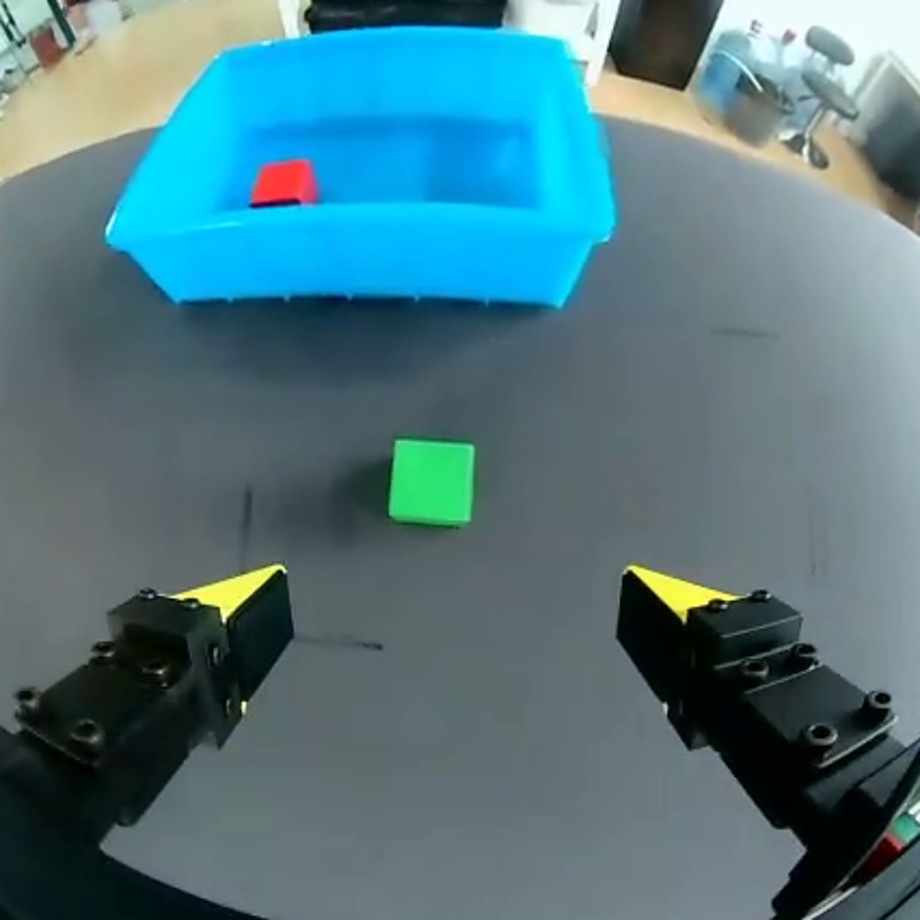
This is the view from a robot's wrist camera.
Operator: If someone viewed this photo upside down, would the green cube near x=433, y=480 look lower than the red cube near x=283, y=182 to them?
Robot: no
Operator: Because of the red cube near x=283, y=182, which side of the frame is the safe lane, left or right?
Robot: right
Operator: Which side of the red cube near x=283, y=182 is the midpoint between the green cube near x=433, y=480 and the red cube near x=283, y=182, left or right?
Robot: right
